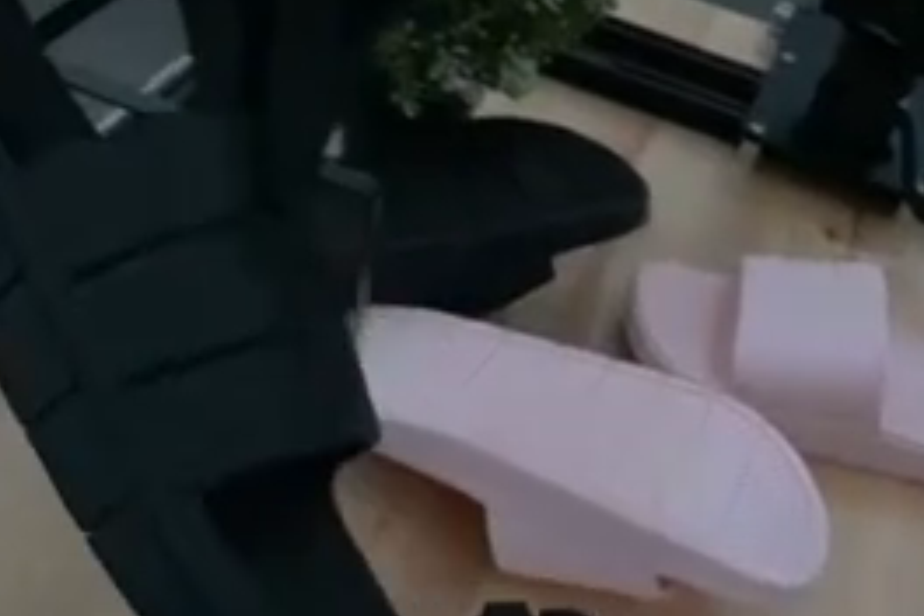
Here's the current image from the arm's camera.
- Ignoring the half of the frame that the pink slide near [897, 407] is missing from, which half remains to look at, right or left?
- right
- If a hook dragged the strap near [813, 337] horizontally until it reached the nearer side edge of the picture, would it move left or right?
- right
